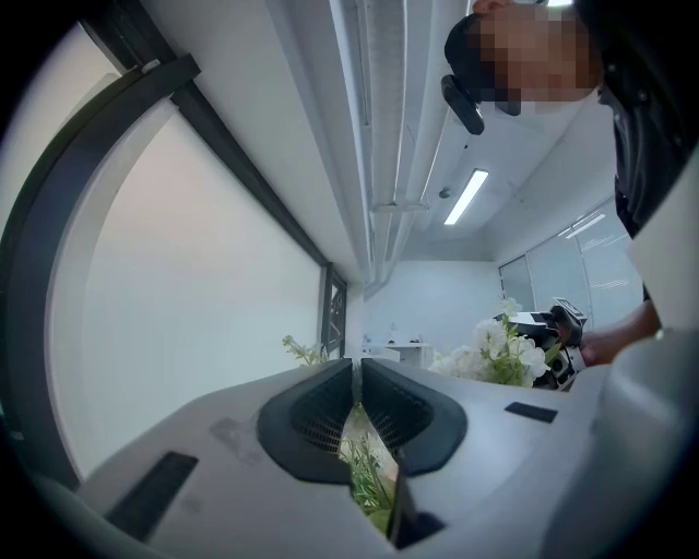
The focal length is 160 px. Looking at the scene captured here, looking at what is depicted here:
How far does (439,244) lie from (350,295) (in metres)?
2.414

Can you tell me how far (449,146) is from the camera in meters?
1.524

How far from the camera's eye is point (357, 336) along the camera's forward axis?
2.264 metres

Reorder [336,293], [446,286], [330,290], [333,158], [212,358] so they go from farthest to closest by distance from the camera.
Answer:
[446,286] > [336,293] > [330,290] > [333,158] > [212,358]

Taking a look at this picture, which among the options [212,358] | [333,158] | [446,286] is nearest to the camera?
[212,358]

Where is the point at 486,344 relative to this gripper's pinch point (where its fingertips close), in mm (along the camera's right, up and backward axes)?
(146, -23, -40)

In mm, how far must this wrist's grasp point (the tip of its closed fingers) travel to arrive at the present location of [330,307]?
1506

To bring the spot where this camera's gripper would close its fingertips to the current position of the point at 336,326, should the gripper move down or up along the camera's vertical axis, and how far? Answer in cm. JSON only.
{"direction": "down", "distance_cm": 64.5}

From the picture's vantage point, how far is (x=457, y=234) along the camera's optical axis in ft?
11.063

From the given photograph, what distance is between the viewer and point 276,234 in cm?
88.1

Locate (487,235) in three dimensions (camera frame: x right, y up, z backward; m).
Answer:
(3.217, 1.017, -3.200)

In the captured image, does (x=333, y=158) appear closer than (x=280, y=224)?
Yes

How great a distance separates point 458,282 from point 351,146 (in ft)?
10.832

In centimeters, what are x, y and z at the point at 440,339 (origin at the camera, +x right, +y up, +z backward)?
(165.1, -113.8, -275.3)

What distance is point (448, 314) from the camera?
2.875 meters

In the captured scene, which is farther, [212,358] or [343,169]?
[343,169]

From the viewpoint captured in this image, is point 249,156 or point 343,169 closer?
point 249,156

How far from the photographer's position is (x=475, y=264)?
3.114 m

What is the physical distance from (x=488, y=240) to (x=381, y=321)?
10.397 feet

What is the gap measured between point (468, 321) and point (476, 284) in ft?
2.709

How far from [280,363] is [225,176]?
0.985 meters

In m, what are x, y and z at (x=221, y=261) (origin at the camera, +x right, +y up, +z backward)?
(-0.481, 0.061, -0.513)

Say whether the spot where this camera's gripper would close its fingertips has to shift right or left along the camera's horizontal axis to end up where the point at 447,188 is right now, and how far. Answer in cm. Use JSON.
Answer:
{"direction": "right", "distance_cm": 132.8}

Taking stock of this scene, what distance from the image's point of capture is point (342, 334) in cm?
225.8

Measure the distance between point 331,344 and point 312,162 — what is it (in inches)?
67.07

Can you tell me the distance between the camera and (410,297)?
3.100 m

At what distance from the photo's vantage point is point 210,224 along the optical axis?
1.481 ft
